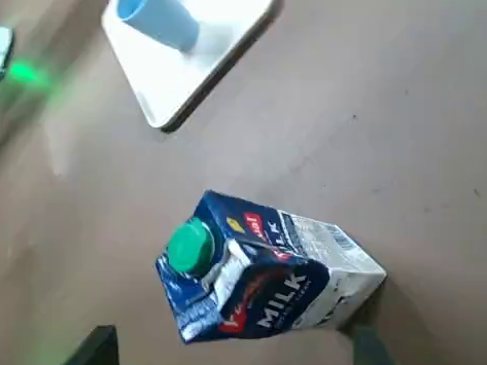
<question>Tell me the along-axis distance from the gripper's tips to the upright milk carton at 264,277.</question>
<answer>Approx. 75 millimeters.</answer>
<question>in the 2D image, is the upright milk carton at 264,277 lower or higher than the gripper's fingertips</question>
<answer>The upright milk carton at 264,277 is higher in the 2D image.</answer>
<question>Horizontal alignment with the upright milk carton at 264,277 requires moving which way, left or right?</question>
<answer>For the upright milk carton at 264,277, it's right.</answer>
